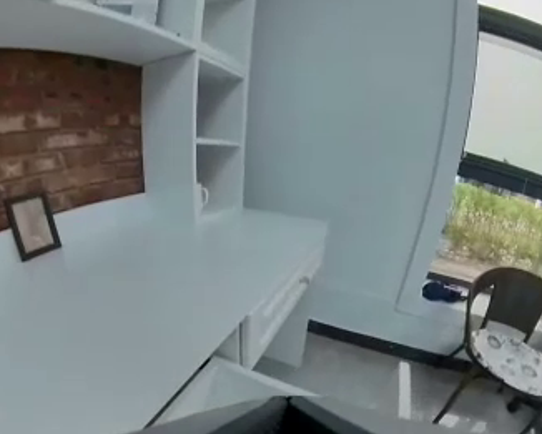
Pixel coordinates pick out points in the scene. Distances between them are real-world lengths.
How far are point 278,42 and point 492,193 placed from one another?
1.574 metres

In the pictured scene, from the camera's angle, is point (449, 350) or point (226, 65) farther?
point (449, 350)

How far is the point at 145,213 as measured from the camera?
80.4 cm

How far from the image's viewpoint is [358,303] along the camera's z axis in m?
1.182

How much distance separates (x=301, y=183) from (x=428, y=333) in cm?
99.7

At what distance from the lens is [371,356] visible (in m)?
1.165

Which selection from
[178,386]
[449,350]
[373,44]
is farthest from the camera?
[449,350]

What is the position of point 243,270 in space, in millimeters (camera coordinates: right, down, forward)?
(-57, 109, 504)

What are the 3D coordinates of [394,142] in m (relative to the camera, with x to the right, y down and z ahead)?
(0.507, -0.324, 0.983)

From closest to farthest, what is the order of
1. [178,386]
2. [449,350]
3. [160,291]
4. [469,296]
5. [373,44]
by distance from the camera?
[178,386] < [160,291] < [469,296] < [373,44] < [449,350]

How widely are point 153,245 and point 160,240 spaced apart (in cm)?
3.6

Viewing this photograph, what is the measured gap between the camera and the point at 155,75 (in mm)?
697

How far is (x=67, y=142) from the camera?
615 mm

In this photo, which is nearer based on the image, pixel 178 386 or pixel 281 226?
pixel 178 386

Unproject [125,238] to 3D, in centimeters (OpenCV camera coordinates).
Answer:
(-38.8, 4.7, 61.7)

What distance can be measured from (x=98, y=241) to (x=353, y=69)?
110.9 cm

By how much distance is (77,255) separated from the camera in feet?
1.660

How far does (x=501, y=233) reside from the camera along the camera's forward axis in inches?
53.97

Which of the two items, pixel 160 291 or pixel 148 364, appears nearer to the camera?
pixel 148 364

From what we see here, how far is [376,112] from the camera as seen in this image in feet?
3.226

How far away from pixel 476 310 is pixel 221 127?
1399mm

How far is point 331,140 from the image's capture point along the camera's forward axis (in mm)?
1074

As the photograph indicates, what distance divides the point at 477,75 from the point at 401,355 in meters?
1.542
